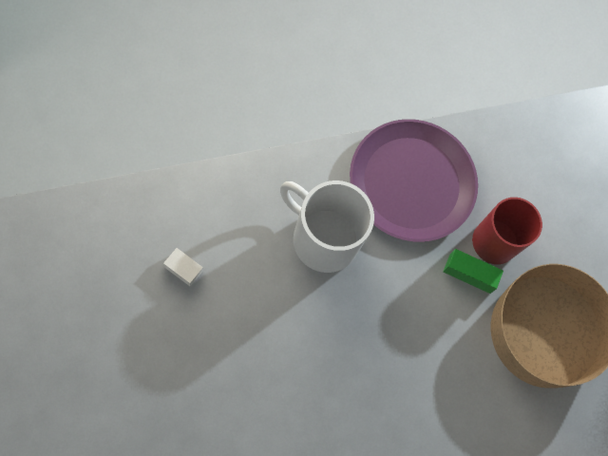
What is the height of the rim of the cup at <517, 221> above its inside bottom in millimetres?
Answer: 78
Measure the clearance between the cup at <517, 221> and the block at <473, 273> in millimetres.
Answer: 11
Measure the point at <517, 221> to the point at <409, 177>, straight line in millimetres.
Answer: 143
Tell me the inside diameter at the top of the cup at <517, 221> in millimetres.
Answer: 56
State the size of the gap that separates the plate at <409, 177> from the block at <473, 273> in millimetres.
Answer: 20
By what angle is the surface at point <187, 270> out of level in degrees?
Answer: 0
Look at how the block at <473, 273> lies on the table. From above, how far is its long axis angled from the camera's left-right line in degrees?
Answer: 24
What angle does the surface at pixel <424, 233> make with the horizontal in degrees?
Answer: 35
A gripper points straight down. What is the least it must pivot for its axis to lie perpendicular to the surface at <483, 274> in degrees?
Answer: 0
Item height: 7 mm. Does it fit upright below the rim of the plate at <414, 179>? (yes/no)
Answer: yes
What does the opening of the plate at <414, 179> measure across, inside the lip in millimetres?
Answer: 156
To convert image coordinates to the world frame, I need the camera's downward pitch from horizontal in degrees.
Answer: 71
